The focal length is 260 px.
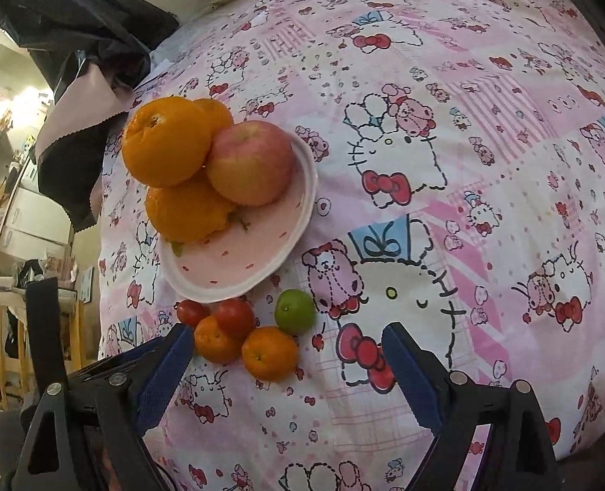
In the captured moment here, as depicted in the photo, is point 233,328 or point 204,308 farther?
point 204,308

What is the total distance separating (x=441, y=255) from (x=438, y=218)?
0.031 meters

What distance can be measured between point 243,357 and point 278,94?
0.310 m

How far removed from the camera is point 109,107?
402 millimetres

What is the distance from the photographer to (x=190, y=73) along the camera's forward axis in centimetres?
42.9

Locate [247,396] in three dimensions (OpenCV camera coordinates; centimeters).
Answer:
(-4.7, 13.3, 19.5)

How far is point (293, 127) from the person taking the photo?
26.4 centimetres

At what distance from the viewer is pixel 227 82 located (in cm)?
36.8

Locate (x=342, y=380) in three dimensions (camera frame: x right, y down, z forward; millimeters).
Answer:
(30, 99, 170)

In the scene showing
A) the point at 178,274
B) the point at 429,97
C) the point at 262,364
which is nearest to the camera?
the point at 262,364

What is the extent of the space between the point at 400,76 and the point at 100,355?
565 millimetres

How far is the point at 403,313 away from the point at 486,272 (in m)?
0.069

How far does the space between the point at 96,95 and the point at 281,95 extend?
0.510 m

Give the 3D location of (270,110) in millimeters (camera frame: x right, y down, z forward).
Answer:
(-38, -169, 288)

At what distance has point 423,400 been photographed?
6.8 centimetres

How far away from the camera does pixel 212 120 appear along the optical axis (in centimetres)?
22.4

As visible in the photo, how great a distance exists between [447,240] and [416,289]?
43mm

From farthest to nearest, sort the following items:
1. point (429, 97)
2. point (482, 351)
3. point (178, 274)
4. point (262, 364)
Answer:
point (178, 274)
point (429, 97)
point (262, 364)
point (482, 351)

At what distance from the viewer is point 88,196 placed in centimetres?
43.5

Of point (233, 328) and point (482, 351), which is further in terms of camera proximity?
point (233, 328)

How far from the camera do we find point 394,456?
4.89 inches

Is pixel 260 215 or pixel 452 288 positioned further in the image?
pixel 260 215

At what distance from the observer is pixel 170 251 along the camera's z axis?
0.267 meters
